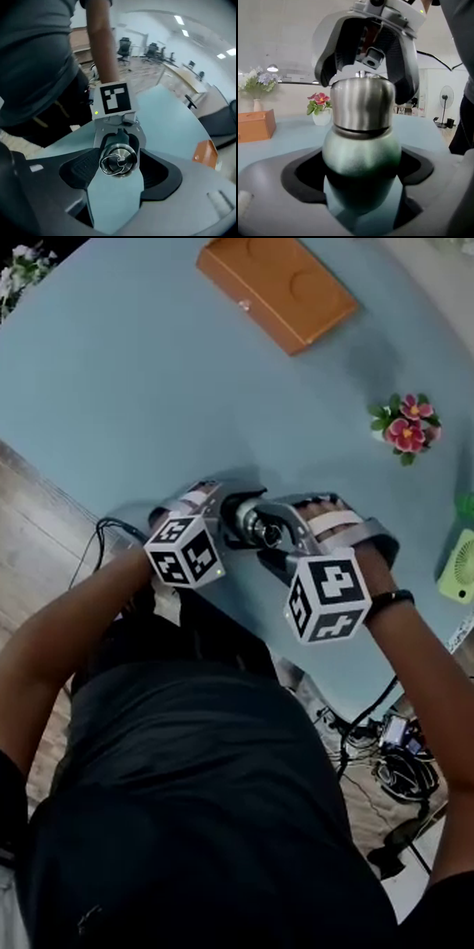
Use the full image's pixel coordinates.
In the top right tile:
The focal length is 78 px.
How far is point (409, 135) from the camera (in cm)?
24.9
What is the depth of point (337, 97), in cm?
6.9
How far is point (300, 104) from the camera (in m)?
0.543
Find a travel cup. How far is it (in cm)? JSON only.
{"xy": [361, 150], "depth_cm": 6.4}
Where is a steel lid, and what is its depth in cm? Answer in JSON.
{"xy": [362, 103], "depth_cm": 6.2}
